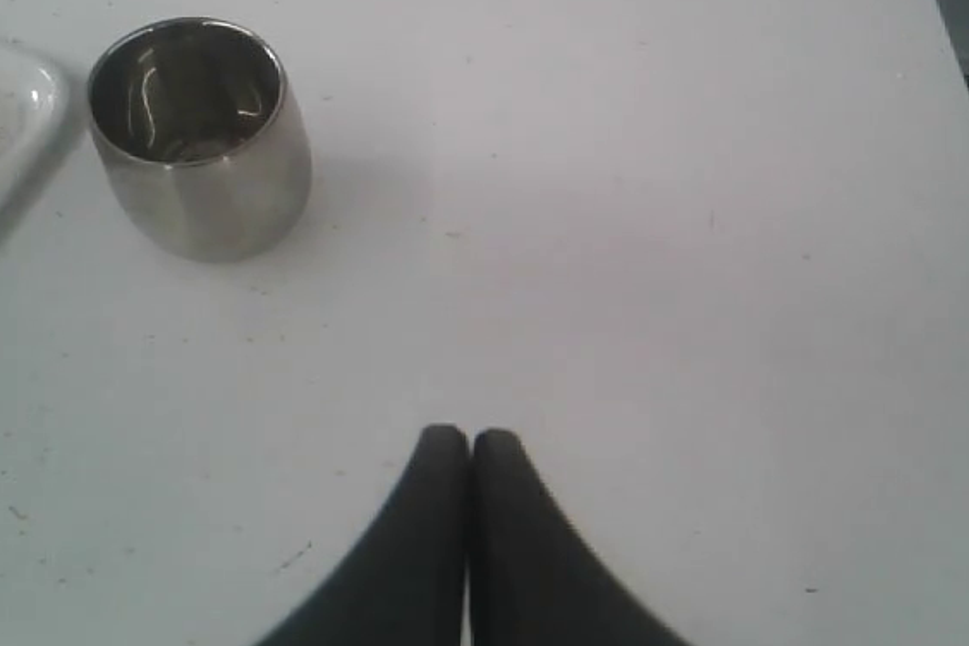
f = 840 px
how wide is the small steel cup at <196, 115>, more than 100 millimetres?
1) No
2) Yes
1
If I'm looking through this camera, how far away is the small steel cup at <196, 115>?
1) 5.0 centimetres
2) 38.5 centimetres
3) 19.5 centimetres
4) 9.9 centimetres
2
